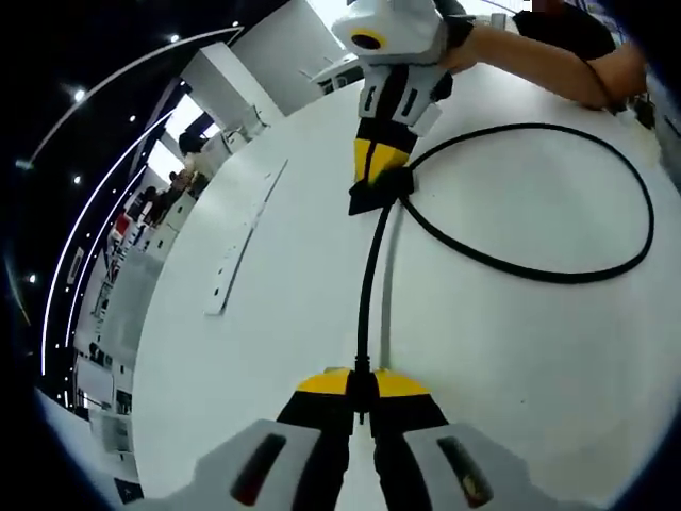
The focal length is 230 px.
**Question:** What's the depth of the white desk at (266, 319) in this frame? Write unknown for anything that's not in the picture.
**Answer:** 190 mm.

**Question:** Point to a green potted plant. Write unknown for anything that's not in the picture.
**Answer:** unknown

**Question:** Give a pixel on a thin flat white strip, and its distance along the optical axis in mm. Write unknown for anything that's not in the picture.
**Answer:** (247, 236), 287 mm

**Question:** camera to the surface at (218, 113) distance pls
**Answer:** 2932 mm.

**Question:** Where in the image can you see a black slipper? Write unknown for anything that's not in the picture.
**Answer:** unknown

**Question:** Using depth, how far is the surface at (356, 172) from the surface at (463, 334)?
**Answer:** 164 mm.

